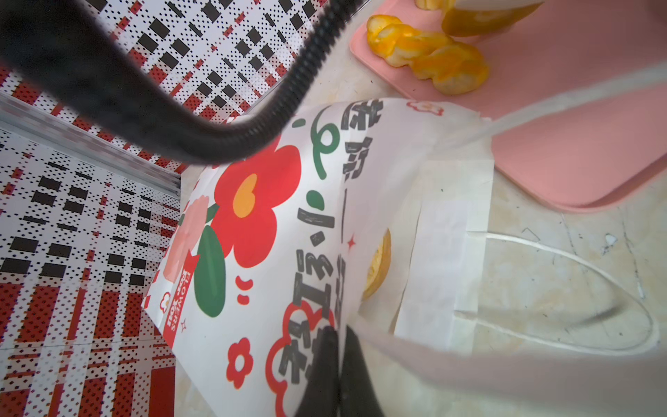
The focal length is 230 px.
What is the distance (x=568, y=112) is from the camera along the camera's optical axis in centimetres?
20.5

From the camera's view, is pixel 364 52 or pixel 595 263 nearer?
pixel 595 263

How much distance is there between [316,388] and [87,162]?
24.22 inches

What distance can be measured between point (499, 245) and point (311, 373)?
0.637 ft

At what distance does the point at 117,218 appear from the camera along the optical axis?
0.44 m

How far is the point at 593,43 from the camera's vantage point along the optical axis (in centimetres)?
21.3

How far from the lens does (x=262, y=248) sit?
0.17 meters

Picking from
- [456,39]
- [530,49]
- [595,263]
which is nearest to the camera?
[595,263]

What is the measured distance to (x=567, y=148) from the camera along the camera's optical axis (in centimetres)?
19.6

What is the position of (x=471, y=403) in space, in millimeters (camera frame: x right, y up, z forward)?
(100, -138, 174)

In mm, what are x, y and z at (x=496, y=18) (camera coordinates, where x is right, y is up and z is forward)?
(169, 188, 249)

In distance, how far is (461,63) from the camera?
246 mm

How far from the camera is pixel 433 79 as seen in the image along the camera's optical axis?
278 mm

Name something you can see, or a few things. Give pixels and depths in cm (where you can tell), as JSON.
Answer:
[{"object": "twisted braid", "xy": [425, 54], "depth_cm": 27.6}, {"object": "paper bag", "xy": [325, 216]}]

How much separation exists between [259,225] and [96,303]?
1.224ft

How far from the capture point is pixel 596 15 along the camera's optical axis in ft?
0.72

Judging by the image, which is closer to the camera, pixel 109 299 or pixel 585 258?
pixel 585 258

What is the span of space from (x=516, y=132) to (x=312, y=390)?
10.20 inches
